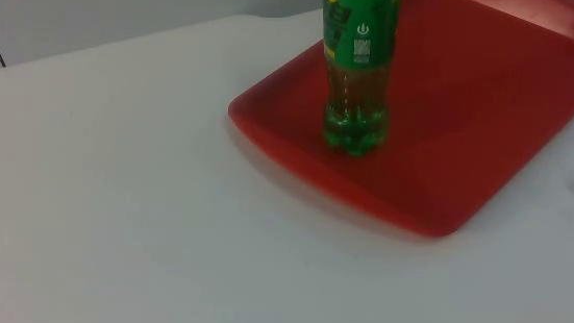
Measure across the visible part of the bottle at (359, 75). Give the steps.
Actual size ~ 4.9 cm
Endpoints: (328, 75), (389, 75)
Size in pixels = 389 - 328 = 61 px
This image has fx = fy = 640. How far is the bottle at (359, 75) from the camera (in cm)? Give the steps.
Distance from the camera = focal length * actual size / size in pixels = 640 * 4.9 / 61 = 51.4 cm
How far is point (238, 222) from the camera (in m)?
0.538
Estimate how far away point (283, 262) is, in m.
0.509
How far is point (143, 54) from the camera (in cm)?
70.5
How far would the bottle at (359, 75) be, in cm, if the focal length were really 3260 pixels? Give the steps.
Distance from the camera = focal length * actual size / size in pixels = 3260 * 4.9 / 61 = 261.9 cm
